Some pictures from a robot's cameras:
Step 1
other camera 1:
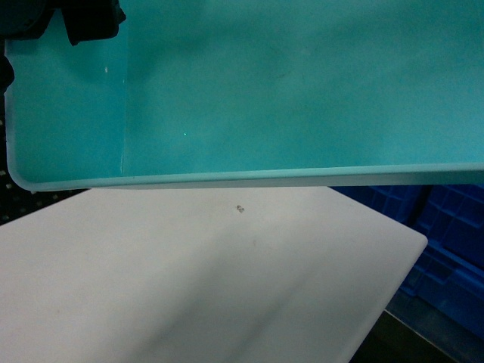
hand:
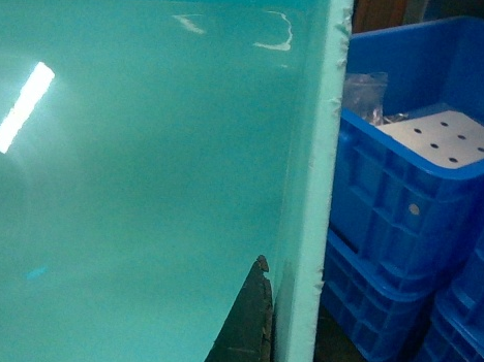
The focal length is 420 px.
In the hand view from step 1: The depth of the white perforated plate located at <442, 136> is 68 cm.
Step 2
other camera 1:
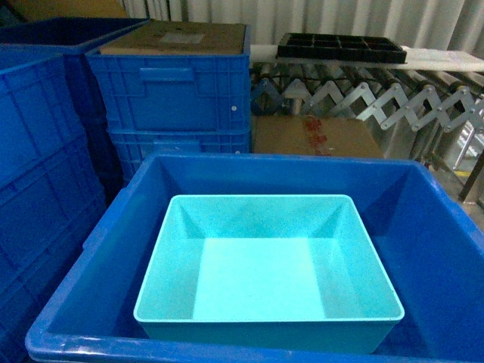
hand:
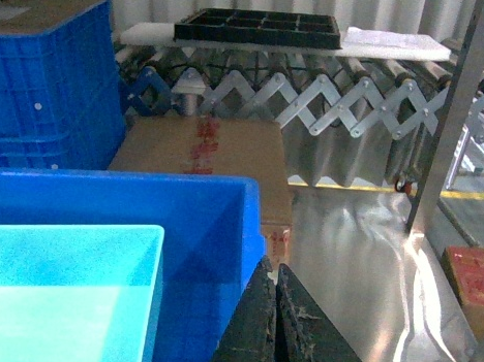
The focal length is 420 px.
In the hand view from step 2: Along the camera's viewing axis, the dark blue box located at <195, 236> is 56 cm out.
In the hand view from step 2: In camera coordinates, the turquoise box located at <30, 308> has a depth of 54 cm.
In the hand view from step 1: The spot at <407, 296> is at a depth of 44 cm.
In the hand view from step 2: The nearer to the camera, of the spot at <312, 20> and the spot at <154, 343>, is the spot at <154, 343>.
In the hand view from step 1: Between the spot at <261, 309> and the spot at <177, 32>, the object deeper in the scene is the spot at <177, 32>.
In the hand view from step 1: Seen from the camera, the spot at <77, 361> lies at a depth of 16 cm.
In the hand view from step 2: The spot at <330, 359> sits 7 cm from the camera.
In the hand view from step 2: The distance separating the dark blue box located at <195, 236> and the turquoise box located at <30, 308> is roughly 24 cm.
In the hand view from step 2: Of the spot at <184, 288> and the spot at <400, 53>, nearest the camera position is the spot at <184, 288>.
